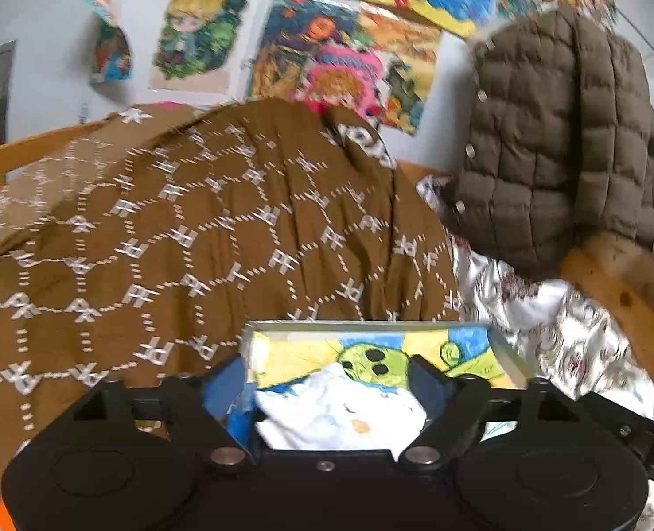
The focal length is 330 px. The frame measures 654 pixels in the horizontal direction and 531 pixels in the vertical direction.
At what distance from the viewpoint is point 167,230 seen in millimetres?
394

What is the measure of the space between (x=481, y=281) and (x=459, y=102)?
0.639 metres

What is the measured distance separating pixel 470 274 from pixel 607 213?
29.8cm

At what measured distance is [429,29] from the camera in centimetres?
78.3

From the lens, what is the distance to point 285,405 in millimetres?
246

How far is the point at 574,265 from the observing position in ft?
1.694

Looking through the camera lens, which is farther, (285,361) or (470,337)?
(470,337)

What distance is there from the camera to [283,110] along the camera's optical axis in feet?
2.066

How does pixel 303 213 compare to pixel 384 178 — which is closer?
pixel 303 213

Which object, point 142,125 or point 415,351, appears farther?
point 142,125

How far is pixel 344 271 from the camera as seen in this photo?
1.491 ft

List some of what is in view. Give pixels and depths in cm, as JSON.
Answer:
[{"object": "brown quilted jacket", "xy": [544, 144], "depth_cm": 54.4}, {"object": "shallow box", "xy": [506, 358], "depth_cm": 40.4}, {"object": "brown PF-patterned cloth", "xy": [198, 250], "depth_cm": 39.9}]

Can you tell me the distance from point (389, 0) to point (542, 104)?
0.568 metres

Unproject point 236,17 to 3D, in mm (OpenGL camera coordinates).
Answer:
(-261, 730, -744)

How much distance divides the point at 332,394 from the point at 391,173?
419 millimetres

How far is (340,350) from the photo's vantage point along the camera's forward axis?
0.406 metres

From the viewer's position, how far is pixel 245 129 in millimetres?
567

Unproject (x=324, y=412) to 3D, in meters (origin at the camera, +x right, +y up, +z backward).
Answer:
(-0.002, -0.111, -0.235)
